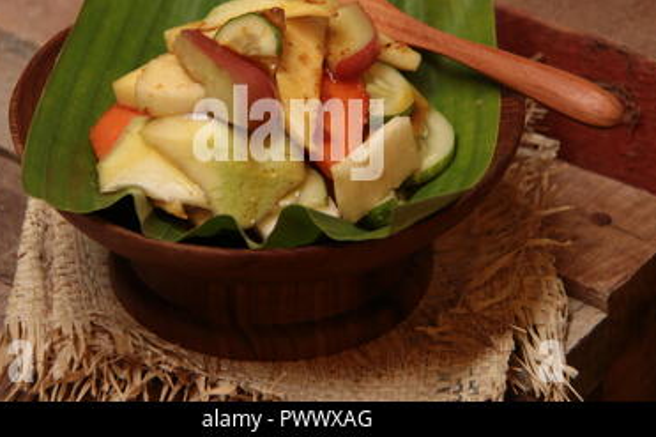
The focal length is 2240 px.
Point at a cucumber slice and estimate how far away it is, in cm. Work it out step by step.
Pixel: (435, 147)
Endpoints: (423, 183), (442, 115)
Size in the image = √((442 − 423)² + (183 − 115)²) = 71 px
Real size ≈ 2.8 cm
Distance from the camera = focal length × real size ÷ size in the image = 2240 × 2.8 ÷ 71 = 88.3 cm
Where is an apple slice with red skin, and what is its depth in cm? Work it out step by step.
Pixel: (221, 71)
Endpoints: (175, 39), (274, 98)
Size in the image = √((274 − 175)² + (98 − 39)²) = 115 px
Real size ≈ 4.4 cm
Distance from the camera = focal length × real size ÷ size in the image = 2240 × 4.4 ÷ 115 = 85.7 cm
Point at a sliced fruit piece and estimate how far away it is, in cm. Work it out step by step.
Pixel: (225, 174)
Endpoints: (147, 124), (280, 199)
Size in the image = √((280 − 147)² + (199 − 124)²) = 153 px
Real size ≈ 5.8 cm
Distance from the camera = focal length × real size ÷ size in the image = 2240 × 5.8 ÷ 153 = 84.9 cm
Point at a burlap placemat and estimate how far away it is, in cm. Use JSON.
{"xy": [411, 361], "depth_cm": 88.9}
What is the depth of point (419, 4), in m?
0.973
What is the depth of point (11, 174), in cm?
101.5
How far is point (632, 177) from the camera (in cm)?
101.1
